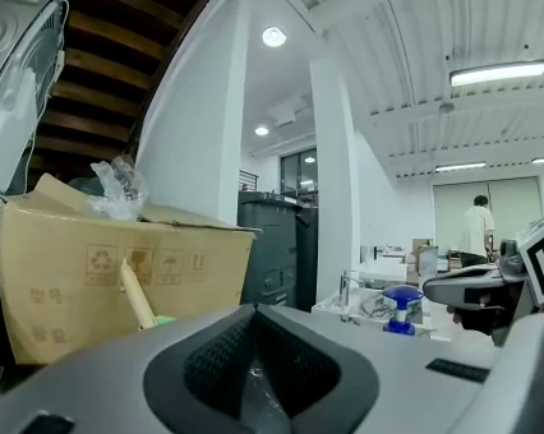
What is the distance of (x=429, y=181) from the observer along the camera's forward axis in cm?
448.1

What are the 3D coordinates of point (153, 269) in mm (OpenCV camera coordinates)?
(-210, 98, 303)

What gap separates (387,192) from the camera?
5124mm

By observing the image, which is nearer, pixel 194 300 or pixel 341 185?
pixel 194 300

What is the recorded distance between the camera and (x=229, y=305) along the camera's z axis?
46.8 centimetres

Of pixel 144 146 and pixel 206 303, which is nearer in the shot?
pixel 206 303

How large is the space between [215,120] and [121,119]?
4.417 feet

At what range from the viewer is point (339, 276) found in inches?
48.38

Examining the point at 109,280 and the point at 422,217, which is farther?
the point at 422,217

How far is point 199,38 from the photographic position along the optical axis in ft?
3.633

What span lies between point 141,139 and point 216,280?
2284mm

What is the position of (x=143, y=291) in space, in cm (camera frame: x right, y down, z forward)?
(-22.5, 13.6, 28.9)

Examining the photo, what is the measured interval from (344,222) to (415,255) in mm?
4704

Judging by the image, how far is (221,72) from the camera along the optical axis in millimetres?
799

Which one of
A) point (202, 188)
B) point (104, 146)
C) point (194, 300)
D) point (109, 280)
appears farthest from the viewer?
point (104, 146)

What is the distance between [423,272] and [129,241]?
5710 millimetres

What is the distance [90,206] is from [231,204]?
50.6 centimetres

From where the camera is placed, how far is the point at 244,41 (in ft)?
2.732

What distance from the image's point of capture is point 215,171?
725 mm

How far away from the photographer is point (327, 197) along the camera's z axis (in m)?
1.323

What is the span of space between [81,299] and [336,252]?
1274 millimetres

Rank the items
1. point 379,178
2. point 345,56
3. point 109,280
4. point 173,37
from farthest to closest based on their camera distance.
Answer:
point 379,178 > point 345,56 > point 173,37 > point 109,280

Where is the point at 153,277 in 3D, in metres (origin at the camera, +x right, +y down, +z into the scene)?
(-0.211, 0.112, 0.304)
